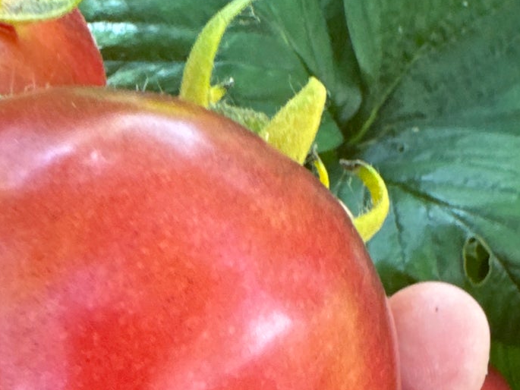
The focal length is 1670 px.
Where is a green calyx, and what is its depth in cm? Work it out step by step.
Location: (283, 121)
Endpoints: (198, 36), (382, 218)
Size in pixels = √((382 - 198)² + (218 - 36)²) = 259 px
Physical size ≈ 3.6 cm
Depth = focal length × physical size / size in pixels = 1670 × 3.6 / 259 = 23.2 cm
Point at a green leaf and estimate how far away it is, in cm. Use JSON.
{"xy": [498, 96], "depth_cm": 30.5}
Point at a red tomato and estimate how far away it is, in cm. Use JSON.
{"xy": [118, 352], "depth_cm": 20.3}
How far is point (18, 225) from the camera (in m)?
0.204
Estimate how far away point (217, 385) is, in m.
0.205
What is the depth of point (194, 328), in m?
0.204
